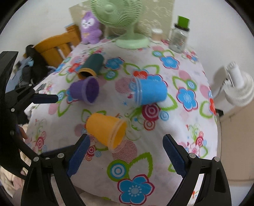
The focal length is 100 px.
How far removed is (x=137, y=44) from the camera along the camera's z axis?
382 mm

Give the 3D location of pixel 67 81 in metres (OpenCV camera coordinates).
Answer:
(-0.238, -0.110, 0.336)

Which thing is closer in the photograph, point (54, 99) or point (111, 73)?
point (54, 99)

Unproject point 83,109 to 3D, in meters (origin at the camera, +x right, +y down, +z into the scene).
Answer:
(-0.128, 0.005, 0.272)

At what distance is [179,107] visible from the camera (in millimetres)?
252

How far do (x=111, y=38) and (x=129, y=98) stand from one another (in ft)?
1.433

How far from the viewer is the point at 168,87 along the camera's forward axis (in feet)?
0.925

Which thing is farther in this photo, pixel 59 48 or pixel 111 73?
pixel 59 48

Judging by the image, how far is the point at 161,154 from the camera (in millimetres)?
204

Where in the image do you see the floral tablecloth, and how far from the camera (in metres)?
(182, 127), 0.226 metres

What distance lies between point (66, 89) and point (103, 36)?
443 millimetres

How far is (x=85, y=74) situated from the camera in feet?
1.047

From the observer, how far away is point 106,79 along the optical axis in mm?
314

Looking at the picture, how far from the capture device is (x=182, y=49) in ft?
1.108

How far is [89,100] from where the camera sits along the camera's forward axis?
0.256 metres

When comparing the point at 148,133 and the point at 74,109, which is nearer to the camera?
the point at 148,133

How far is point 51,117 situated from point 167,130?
37.3cm

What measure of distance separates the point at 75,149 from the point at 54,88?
1.245 ft
